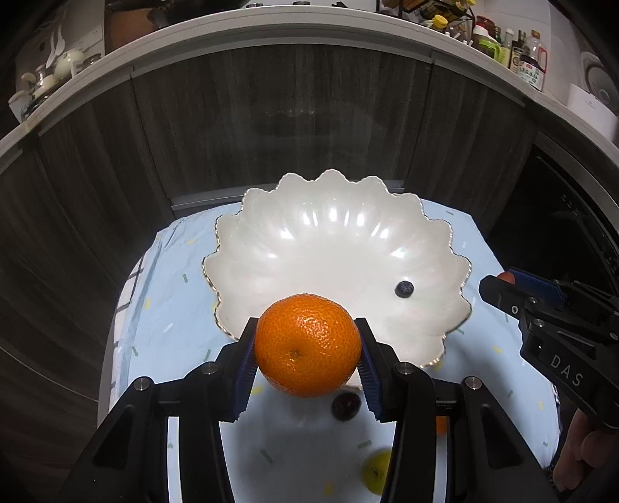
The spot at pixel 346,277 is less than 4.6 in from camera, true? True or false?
False.
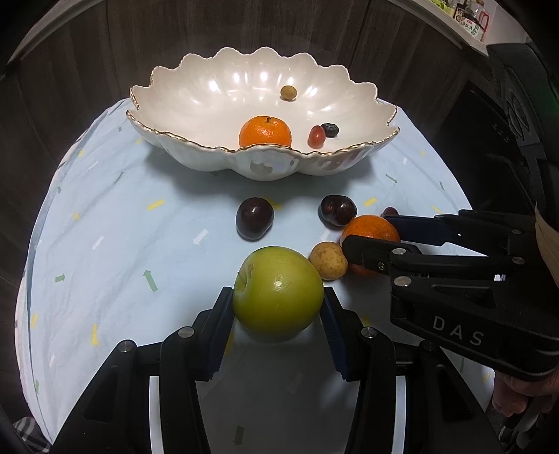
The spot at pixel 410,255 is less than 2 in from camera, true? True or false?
False.
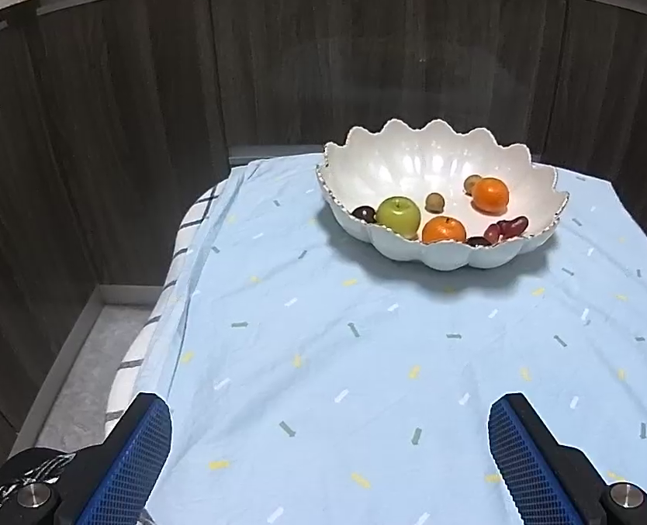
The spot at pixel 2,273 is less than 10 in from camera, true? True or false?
False.
